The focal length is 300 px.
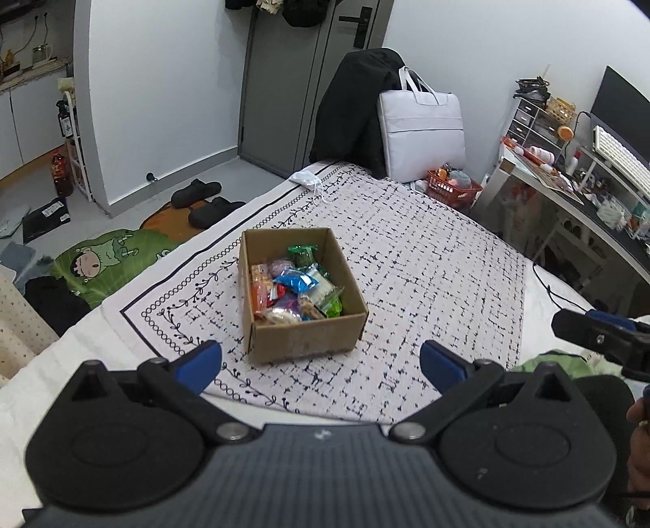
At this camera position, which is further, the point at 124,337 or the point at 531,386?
the point at 124,337

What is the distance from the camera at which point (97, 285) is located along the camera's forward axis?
3.127ft

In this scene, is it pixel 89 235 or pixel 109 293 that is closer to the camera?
pixel 109 293

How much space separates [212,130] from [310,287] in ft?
4.950

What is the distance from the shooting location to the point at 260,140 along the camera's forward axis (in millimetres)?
1700

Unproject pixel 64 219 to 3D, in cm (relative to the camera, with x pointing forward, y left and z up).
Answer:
(113.9, 134.4, 26.9)

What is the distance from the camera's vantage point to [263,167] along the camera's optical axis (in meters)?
1.784

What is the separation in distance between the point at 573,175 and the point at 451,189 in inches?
22.93

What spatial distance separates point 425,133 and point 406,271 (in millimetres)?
525

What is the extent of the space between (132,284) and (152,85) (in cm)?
116.2

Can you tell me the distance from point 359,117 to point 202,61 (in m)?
1.040

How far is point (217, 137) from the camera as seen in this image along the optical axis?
1609 millimetres

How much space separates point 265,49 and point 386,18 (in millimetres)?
712

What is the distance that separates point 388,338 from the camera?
0.491 m

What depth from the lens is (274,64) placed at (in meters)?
1.360

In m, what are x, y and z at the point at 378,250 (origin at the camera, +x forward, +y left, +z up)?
(0.654, -0.124, 0.044)

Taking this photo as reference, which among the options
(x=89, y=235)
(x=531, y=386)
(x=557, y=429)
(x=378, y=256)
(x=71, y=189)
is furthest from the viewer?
(x=71, y=189)

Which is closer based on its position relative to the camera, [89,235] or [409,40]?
[409,40]

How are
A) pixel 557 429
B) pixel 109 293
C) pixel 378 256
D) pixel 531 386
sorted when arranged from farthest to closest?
pixel 109 293
pixel 378 256
pixel 531 386
pixel 557 429

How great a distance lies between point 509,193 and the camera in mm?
1012

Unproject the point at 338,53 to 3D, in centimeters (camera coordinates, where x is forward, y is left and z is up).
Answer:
(115.9, -7.8, 103.0)

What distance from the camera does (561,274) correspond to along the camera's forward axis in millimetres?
1023

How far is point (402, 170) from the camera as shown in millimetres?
874
